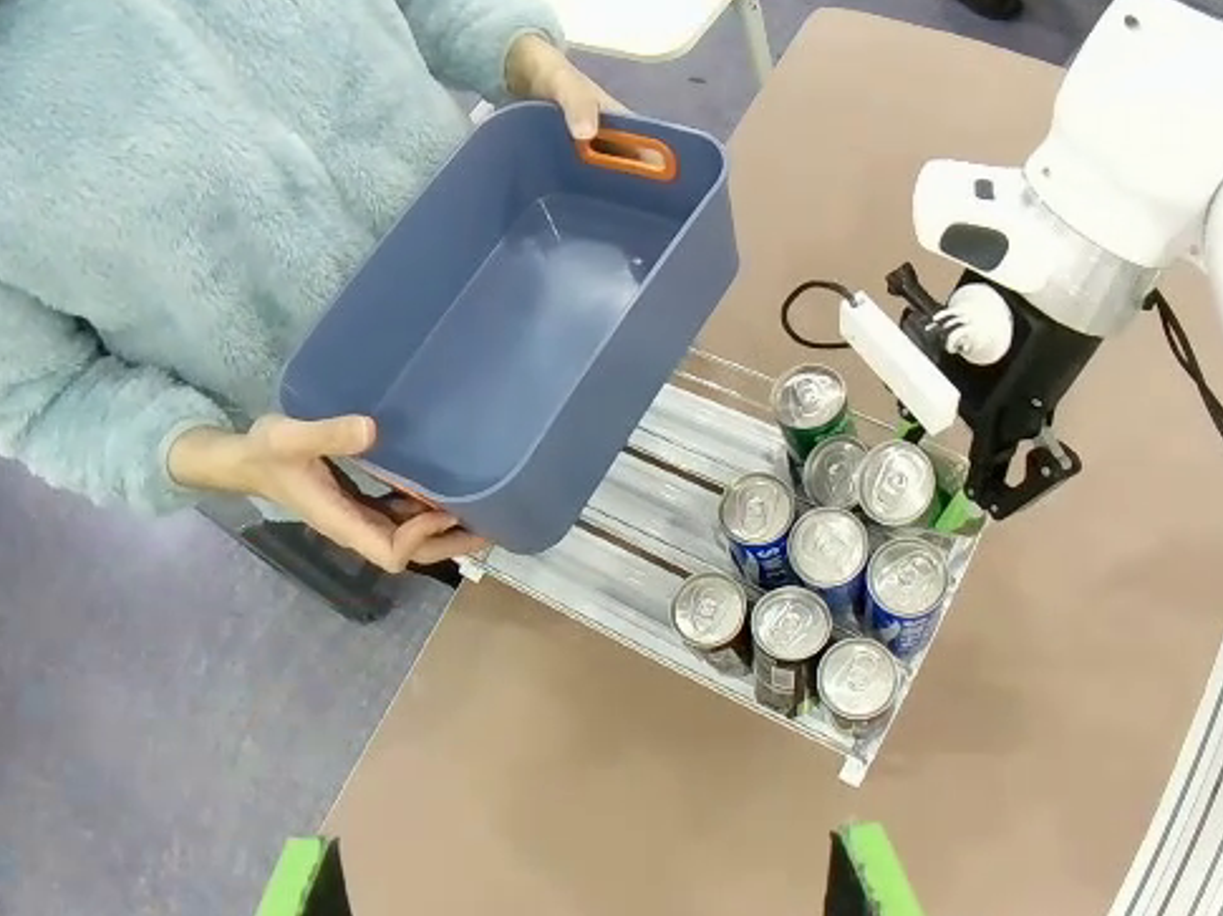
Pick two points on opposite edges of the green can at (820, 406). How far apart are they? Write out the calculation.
True size: about 4.4 cm
Edges: (778, 423), (846, 396)
Size in the image = sqrt((846 - 778)^2 + (423 - 396)^2) = 73 px
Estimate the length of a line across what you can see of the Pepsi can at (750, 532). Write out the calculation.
True size: about 4.1 cm
Edges: (724, 532), (788, 532)
Size in the image = 788 - 724 = 64 px
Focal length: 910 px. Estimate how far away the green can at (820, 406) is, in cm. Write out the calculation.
Depth = focal length * true size / size in the image = 910 * 4.4 / 73 = 54.8 cm
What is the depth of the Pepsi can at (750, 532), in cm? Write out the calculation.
Depth = focal length * true size / size in the image = 910 * 4.1 / 64 = 58.3 cm
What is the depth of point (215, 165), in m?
0.522
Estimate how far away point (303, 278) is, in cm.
61.7
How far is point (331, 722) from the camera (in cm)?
179.5
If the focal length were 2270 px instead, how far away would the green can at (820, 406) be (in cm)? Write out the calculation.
Depth = focal length * true size / size in the image = 2270 * 4.4 / 73 = 136.8 cm
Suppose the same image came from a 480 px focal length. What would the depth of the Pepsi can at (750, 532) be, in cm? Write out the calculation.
Depth = focal length * true size / size in the image = 480 * 4.1 / 64 = 30.7 cm
